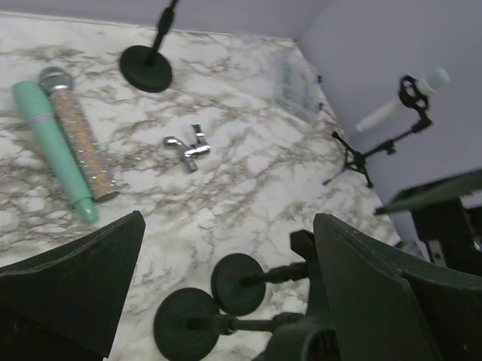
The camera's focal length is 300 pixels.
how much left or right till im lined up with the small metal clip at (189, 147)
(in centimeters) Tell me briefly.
It's 9.7 cm left.

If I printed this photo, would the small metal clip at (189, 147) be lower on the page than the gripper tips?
No.

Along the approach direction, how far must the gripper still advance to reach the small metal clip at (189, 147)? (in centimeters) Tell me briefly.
It's 33.8 cm.

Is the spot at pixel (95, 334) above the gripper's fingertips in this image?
No.

